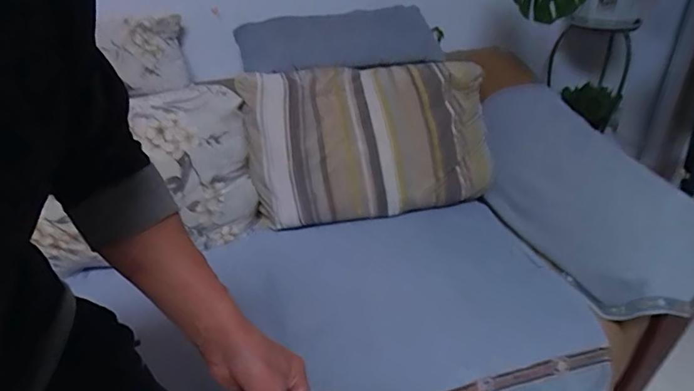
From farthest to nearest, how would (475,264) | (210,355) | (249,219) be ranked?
(249,219)
(475,264)
(210,355)

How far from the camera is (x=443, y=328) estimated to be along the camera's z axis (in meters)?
1.049

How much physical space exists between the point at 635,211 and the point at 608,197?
68 millimetres

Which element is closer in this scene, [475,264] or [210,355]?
[210,355]

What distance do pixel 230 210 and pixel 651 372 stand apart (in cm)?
116.3

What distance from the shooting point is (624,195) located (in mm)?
1124

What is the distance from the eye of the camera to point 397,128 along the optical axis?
1224mm

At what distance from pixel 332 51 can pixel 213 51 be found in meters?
0.376

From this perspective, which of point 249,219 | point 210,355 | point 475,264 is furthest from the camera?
point 249,219

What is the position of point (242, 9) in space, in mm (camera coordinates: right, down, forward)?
(-321, -573, 1380)

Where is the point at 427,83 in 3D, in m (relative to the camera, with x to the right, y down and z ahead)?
(0.232, -0.325, 1.294)

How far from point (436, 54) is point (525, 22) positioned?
0.897 feet

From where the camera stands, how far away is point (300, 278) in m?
1.191

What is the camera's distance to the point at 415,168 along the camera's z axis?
1.232 m

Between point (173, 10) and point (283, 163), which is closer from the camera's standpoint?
point (283, 163)

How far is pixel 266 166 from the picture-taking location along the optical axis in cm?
121.8

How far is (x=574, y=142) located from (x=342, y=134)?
2.041 feet

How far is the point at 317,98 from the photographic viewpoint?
1.234 metres

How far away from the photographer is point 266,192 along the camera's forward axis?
124.7 centimetres

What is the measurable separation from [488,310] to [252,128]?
750 mm

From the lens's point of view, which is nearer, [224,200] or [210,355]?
[210,355]

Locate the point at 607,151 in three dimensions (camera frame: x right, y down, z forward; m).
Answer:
(0.681, -0.116, 1.173)

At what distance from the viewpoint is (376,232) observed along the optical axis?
1.249 metres
